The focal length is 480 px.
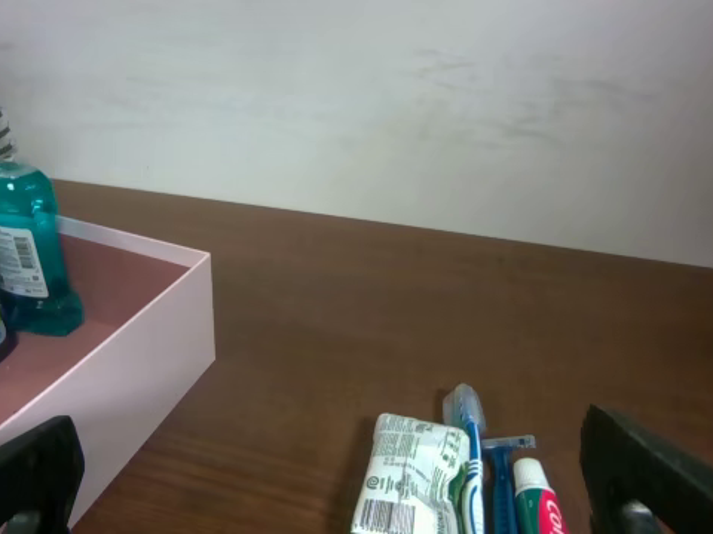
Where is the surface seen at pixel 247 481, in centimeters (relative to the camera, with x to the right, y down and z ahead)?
(-6.4, 12.5, 27.5)

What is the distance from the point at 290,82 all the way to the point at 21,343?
393 millimetres

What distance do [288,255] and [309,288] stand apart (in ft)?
0.227

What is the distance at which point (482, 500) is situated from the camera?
277mm

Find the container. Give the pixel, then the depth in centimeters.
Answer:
[138, 356], 25.5 centimeters

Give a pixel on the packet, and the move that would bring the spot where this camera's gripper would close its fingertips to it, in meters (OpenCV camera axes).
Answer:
(406, 467), offset (0.035, 0.071, 0.162)

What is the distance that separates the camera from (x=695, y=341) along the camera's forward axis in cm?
47.0

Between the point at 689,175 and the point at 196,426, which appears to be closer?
the point at 196,426

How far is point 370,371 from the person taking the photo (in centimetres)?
37.5

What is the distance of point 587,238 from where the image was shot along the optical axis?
618 millimetres

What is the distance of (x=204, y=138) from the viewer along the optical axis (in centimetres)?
60.0

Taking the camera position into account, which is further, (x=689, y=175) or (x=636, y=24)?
(x=689, y=175)

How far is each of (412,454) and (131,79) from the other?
0.551 meters

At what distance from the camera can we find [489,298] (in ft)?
1.621

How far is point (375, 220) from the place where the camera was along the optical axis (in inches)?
24.83

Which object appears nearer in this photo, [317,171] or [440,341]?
[440,341]

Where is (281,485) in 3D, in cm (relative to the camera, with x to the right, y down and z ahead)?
(-4.4, 12.7, 27.6)

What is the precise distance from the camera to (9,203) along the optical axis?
11.64 inches

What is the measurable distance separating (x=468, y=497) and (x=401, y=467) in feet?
0.135
